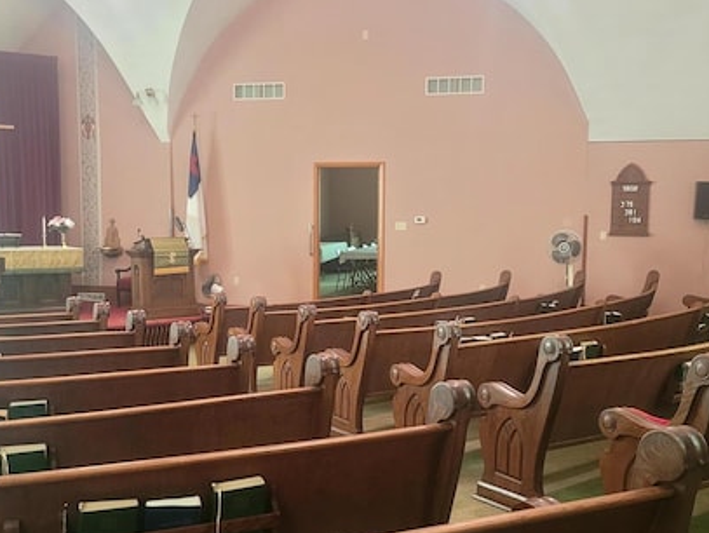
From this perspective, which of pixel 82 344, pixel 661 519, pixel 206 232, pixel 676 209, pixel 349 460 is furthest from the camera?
pixel 206 232

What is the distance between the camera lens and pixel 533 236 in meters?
9.12

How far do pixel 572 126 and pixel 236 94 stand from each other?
162 inches

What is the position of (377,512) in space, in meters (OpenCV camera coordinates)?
(0.06, 0.67, 2.10)

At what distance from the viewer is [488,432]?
3.51 m

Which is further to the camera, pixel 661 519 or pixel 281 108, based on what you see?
pixel 281 108

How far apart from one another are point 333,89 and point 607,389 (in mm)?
6831

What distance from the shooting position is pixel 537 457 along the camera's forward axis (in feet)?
10.6

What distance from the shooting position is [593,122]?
346 inches

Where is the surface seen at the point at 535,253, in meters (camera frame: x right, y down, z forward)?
(2.08, -0.14, 9.14)

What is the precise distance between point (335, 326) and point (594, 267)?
193 inches

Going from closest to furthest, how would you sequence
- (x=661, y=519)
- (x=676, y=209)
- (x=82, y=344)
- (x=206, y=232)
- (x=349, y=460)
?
(x=661, y=519) → (x=349, y=460) → (x=82, y=344) → (x=676, y=209) → (x=206, y=232)

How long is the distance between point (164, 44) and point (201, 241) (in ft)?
7.90

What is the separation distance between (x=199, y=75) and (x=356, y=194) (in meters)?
5.58

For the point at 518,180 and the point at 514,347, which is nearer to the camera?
the point at 514,347

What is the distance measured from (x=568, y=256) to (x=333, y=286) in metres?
4.95

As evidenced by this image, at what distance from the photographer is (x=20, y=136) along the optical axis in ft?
34.1

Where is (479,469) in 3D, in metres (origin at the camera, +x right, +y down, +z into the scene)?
(0.63, 1.02, 3.92)

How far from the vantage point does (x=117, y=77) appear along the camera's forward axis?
10.5 metres

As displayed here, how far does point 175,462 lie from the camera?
1844mm

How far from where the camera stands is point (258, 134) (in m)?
9.98

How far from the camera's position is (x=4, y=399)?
271 cm

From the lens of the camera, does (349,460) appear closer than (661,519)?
No
